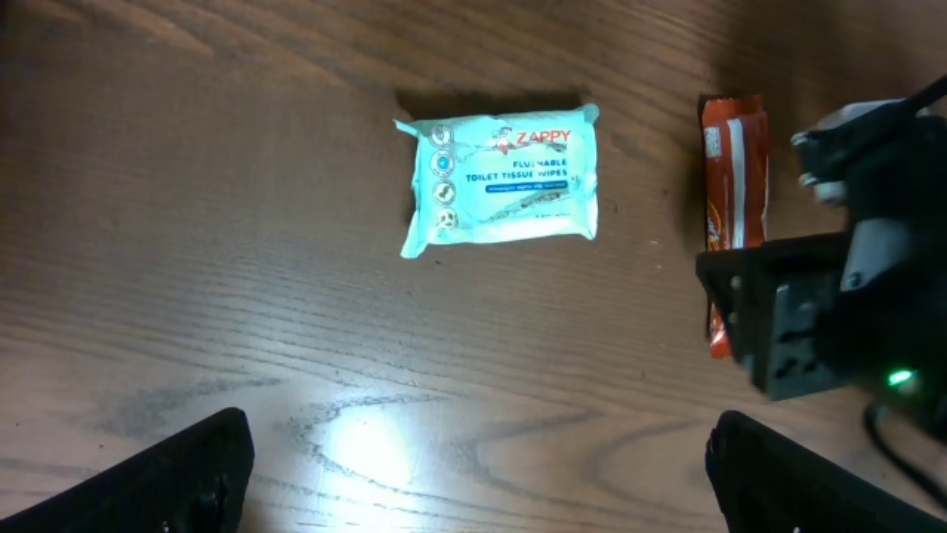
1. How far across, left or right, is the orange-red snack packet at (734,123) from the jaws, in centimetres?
Right by 17.8cm
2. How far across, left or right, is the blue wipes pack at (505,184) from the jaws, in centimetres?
Right by 1.7cm
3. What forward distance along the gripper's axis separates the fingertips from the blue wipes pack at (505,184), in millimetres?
197mm
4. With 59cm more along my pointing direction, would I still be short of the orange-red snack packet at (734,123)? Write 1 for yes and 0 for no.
0
